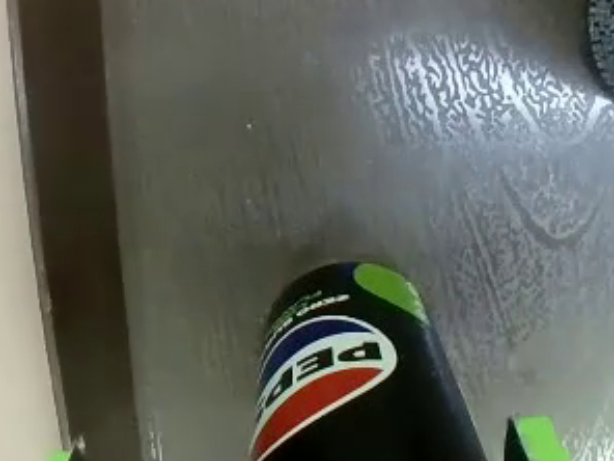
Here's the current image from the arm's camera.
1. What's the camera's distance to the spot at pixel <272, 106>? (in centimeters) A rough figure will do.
21
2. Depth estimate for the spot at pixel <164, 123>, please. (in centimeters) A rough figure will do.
21
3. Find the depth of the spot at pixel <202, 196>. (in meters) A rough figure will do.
0.22
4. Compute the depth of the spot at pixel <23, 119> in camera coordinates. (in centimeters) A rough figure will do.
18
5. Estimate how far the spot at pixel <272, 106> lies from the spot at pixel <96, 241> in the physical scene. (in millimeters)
64
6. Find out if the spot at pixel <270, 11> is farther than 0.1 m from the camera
yes
